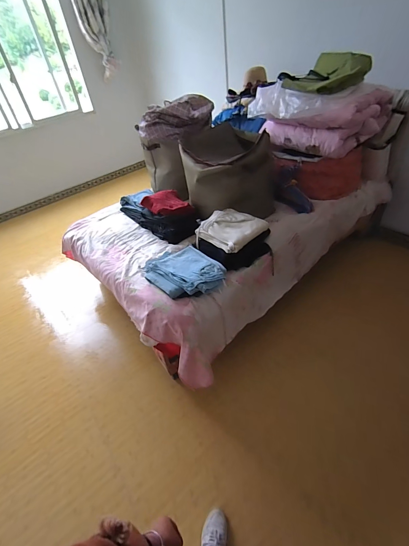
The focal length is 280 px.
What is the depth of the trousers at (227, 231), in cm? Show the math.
Edge pixels: (196, 242), (268, 225)
Real size ≈ 39.2 cm
Size in pixels = √((268 - 196)² + (242 - 225)²) = 74 px
Distance from the camera = focal length × real size / size in pixels = 280 × 39.2 / 74 = 148.3 cm
